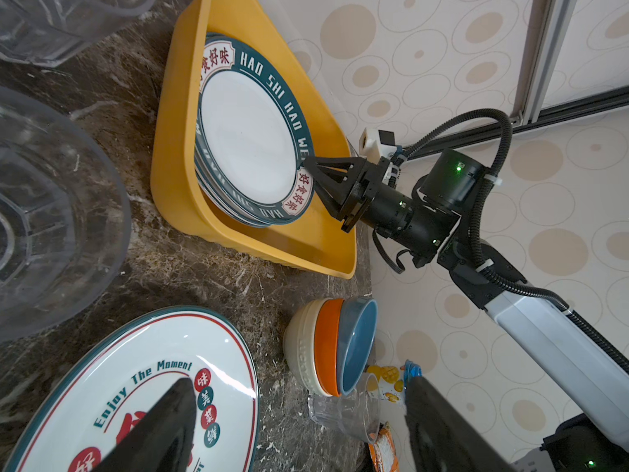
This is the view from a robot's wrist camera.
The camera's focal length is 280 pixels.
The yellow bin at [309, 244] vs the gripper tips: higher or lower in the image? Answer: higher
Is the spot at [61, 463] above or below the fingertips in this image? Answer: below
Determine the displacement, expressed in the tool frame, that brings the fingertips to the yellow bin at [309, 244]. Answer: 2.3 centimetres to the right; 14.3 centimetres down; 35.8 centimetres forward
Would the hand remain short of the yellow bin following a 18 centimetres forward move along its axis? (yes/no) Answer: yes
